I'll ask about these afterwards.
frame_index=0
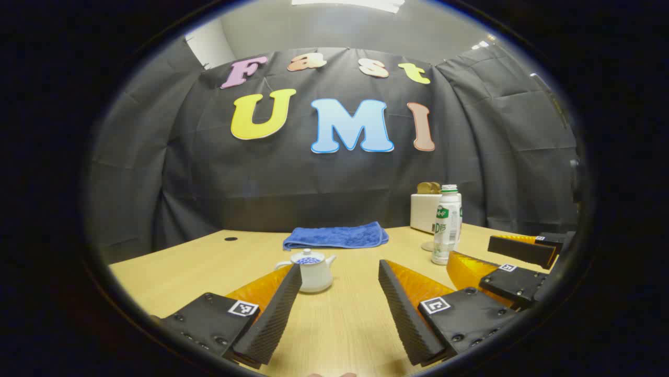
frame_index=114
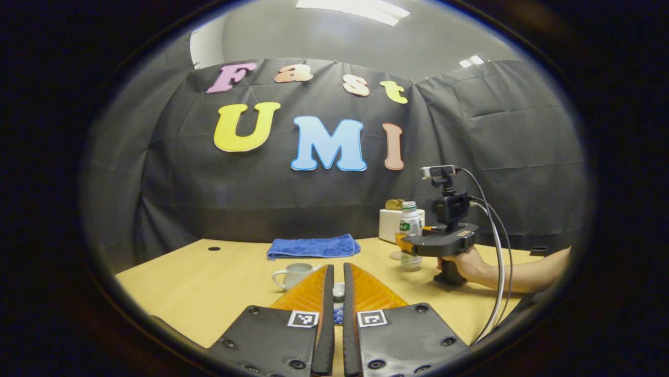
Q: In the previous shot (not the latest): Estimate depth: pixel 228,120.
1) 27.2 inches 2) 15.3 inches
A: 1
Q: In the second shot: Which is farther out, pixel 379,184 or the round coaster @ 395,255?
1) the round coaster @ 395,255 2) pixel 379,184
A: 2
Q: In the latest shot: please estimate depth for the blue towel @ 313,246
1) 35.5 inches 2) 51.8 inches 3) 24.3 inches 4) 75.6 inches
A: 3
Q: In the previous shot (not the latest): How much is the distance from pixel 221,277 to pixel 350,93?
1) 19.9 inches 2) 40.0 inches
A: 2
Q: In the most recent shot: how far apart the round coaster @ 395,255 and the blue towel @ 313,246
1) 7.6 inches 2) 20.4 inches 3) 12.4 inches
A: 3
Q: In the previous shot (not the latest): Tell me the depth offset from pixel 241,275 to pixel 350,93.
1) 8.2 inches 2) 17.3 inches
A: 2
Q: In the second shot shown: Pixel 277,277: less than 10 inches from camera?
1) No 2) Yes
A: 1
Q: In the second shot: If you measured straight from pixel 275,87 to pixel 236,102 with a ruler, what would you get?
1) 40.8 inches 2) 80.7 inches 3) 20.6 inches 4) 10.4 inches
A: 4
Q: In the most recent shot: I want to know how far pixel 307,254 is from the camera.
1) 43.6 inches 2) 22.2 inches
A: 2
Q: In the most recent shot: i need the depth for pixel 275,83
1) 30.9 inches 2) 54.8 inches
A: 1
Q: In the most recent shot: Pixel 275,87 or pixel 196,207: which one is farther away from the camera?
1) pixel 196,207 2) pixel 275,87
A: 2
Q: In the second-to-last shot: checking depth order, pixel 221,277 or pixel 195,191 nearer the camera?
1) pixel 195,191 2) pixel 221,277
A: 2
